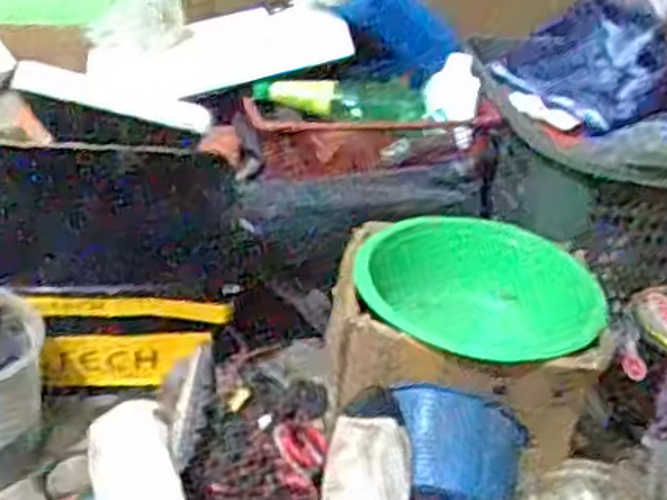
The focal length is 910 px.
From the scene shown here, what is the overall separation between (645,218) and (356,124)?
387 mm

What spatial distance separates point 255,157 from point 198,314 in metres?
0.22

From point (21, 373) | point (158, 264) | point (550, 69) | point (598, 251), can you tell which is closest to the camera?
point (21, 373)

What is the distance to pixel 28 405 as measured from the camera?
993 mm

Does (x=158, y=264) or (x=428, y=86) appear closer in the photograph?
(x=158, y=264)

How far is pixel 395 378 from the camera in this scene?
98.8 centimetres

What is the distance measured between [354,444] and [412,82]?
550mm

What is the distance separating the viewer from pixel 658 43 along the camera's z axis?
4.346ft

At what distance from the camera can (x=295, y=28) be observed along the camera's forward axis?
1.19 meters

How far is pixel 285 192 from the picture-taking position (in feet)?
3.87

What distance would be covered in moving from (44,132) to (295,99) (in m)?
0.32

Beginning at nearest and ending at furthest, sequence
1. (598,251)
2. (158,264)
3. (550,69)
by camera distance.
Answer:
1. (158,264)
2. (598,251)
3. (550,69)

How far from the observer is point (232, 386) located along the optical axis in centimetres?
106.8

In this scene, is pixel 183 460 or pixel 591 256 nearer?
pixel 183 460

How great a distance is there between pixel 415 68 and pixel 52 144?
0.48 meters

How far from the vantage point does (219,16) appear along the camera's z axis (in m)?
1.23

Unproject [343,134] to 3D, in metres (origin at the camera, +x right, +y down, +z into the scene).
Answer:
(0.013, -0.152, 1.198)

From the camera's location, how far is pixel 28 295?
1.04 meters

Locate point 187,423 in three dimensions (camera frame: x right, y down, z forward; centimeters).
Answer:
(-16.6, 19.7, 103.5)

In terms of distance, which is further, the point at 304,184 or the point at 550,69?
the point at 550,69

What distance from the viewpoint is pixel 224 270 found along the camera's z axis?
111.6 centimetres

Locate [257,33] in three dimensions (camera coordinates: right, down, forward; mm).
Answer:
(-100, -285, 1195)

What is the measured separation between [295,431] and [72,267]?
1.042ft
